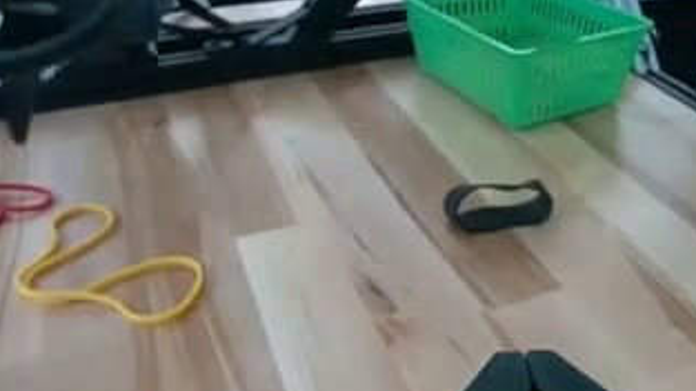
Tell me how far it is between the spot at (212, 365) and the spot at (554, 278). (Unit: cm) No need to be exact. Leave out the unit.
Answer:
16
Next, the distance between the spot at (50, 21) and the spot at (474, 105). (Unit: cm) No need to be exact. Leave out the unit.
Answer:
27
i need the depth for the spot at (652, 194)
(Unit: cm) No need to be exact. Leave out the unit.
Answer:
38
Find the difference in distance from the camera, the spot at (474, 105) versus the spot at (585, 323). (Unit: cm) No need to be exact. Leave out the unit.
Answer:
20
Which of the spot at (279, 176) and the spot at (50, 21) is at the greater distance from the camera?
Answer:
spot at (279, 176)
